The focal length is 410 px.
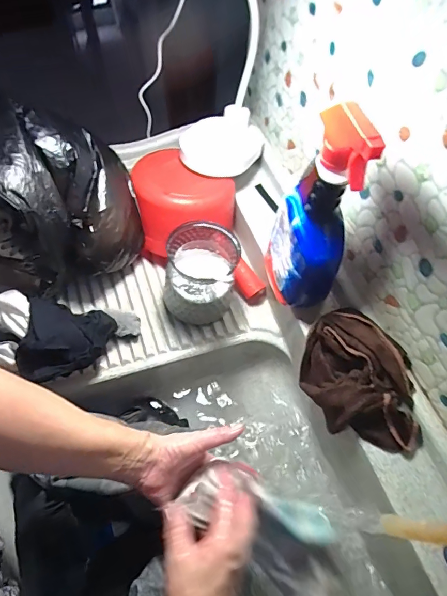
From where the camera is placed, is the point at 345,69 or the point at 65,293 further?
the point at 65,293

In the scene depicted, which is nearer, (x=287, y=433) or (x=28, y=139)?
(x=28, y=139)

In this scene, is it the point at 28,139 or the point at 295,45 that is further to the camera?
the point at 295,45

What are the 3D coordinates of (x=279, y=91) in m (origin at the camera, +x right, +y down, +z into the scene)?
(0.084, -0.312, 0.637)

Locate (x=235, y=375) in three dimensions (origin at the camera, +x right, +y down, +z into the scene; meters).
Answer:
(0.020, 0.131, 0.683)

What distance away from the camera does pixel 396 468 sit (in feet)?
1.567

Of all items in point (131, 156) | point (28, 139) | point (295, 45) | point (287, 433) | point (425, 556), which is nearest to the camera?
point (425, 556)

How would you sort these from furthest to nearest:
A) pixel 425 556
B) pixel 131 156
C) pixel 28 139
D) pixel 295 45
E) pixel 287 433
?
1. pixel 131 156
2. pixel 287 433
3. pixel 295 45
4. pixel 28 139
5. pixel 425 556

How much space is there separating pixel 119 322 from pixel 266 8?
19.15 inches

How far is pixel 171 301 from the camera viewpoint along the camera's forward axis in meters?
0.604

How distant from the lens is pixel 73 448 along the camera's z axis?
39.1cm

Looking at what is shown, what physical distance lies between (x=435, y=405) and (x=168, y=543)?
336 millimetres

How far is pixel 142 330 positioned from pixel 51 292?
0.462 ft

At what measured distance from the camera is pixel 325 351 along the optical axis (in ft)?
1.784

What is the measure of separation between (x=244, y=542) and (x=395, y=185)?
405 millimetres

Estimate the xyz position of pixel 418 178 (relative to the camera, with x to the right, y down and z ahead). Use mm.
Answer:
(191, -116, 413)

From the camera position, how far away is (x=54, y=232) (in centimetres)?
53.3

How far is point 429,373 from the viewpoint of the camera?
1.574 feet

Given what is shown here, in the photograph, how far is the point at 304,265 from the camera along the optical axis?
521mm

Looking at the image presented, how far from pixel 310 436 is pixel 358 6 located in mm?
539

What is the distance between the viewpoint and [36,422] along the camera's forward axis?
1.202 feet

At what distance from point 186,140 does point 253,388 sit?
1.406 feet

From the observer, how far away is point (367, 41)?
1.398 feet
